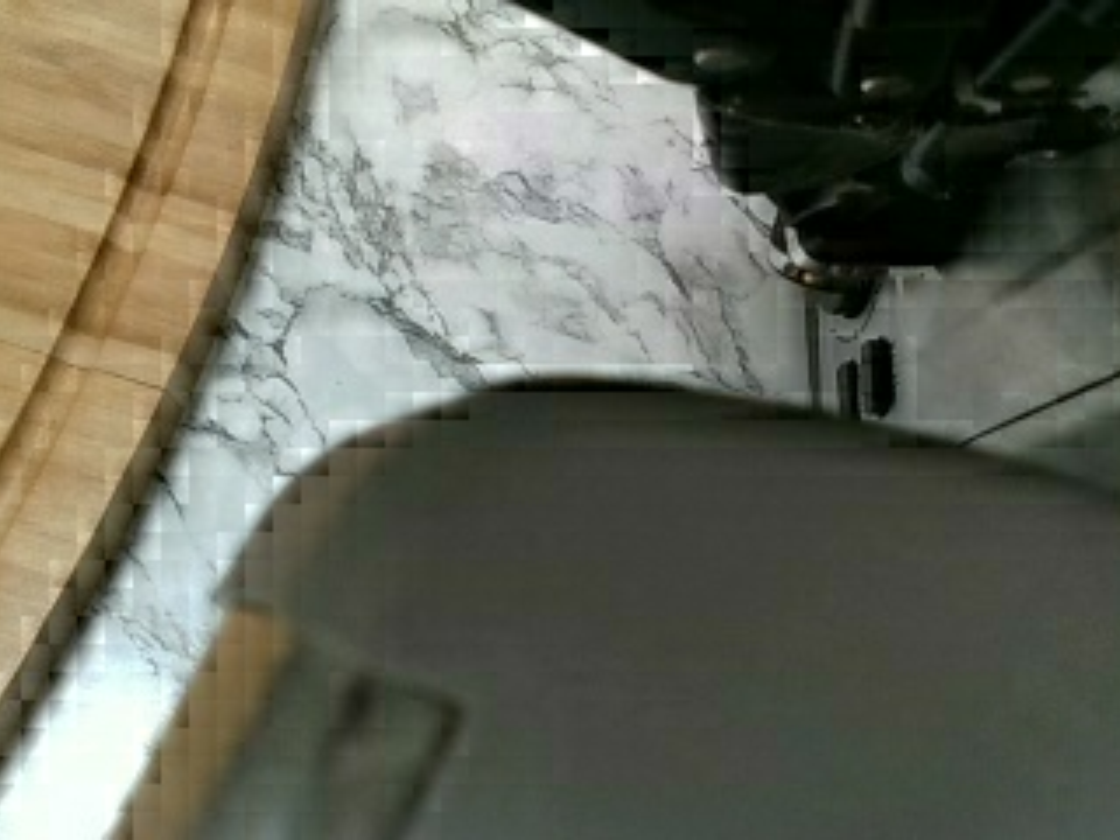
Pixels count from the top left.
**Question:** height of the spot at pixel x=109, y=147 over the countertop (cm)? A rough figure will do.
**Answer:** Relative to the countertop, the height of the spot at pixel x=109, y=147 is 2 centimetres.

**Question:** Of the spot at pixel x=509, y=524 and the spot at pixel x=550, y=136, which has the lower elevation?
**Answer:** Of the spot at pixel x=509, y=524 and the spot at pixel x=550, y=136, the spot at pixel x=550, y=136 is lower.

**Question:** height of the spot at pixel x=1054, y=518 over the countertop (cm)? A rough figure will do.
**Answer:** Measured up from the countertop, the spot at pixel x=1054, y=518 is at 21 centimetres.

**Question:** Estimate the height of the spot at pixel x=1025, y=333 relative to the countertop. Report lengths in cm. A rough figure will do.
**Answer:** The spot at pixel x=1025, y=333 is 12 centimetres above the countertop.

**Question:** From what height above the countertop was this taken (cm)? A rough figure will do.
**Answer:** The camera is 26 centimetres above the countertop.

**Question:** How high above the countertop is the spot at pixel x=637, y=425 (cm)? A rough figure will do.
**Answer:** The spot at pixel x=637, y=425 is 22 centimetres above the countertop.

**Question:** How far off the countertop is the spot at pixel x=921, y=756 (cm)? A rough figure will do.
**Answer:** The spot at pixel x=921, y=756 is 22 centimetres above the countertop.

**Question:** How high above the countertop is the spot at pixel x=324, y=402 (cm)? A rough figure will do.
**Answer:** The spot at pixel x=324, y=402 is 0 centimetres above the countertop.

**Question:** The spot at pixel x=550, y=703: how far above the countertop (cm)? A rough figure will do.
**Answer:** Measured up from the countertop, the spot at pixel x=550, y=703 is at 22 centimetres.

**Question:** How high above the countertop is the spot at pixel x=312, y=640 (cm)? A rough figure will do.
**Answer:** Measured up from the countertop, the spot at pixel x=312, y=640 is at 22 centimetres.

